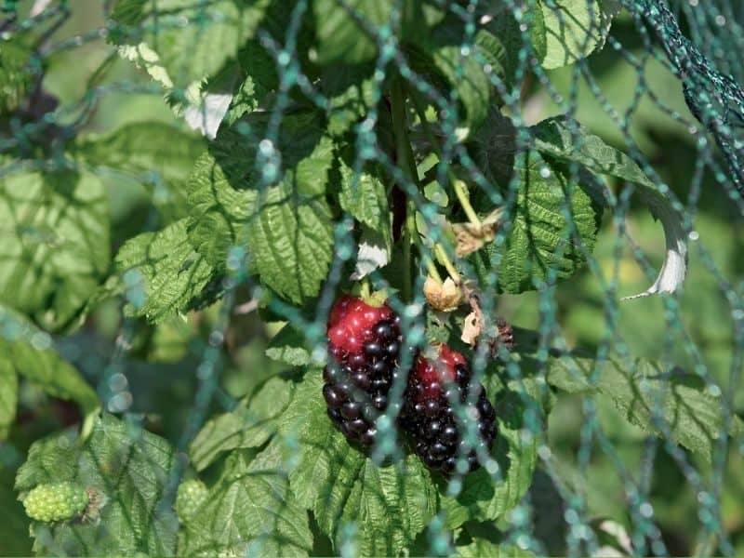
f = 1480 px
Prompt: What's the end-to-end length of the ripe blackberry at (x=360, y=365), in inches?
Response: 1.1

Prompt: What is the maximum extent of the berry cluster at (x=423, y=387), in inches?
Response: 1.5

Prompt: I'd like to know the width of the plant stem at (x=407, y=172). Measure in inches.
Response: 0.1

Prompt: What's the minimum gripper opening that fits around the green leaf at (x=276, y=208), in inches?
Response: 1.0

